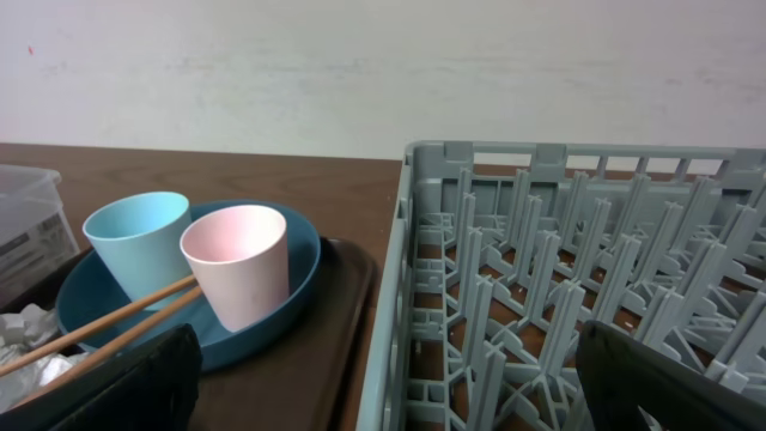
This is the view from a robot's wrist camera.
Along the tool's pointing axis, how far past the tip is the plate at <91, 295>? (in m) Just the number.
0.180

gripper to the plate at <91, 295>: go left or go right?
left

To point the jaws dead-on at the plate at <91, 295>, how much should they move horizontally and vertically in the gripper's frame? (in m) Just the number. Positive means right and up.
(-0.232, -0.116)

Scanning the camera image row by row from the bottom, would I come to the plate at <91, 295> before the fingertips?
no

